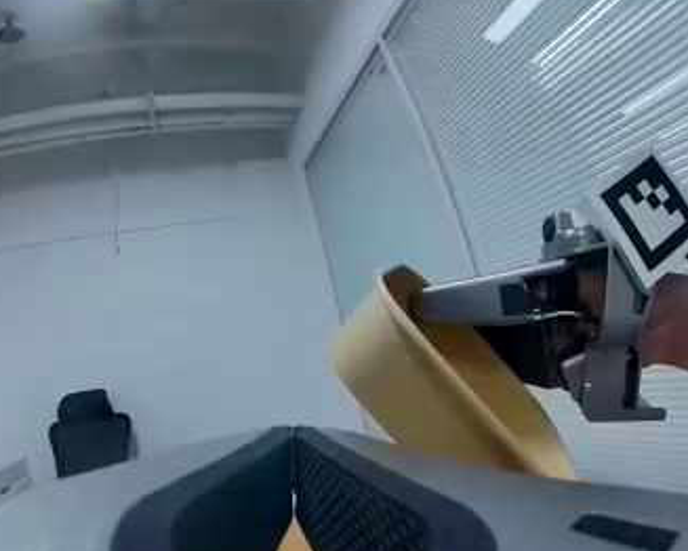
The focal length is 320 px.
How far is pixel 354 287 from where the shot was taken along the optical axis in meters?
1.885

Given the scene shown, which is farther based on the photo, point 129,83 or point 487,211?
point 129,83

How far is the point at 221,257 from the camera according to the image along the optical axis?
206.7 cm

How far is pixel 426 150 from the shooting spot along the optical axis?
1.202m

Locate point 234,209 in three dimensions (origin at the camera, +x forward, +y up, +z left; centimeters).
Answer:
(219.3, 49.0, 79.1)

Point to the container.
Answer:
[447,379]

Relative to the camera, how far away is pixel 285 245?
224.5cm

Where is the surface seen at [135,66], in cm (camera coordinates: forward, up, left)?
(185.3, 165.2, 155.3)

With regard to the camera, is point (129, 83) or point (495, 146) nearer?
point (495, 146)

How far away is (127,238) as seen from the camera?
1853mm

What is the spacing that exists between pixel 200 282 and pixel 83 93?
1837mm

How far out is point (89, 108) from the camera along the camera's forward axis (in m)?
1.381

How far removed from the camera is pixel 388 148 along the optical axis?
140.6 cm

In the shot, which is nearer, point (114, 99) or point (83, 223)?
point (114, 99)

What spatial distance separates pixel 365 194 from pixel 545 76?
1.008 metres

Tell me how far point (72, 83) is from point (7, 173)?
881mm

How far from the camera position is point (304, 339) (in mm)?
2114

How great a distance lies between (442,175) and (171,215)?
5.929 ft
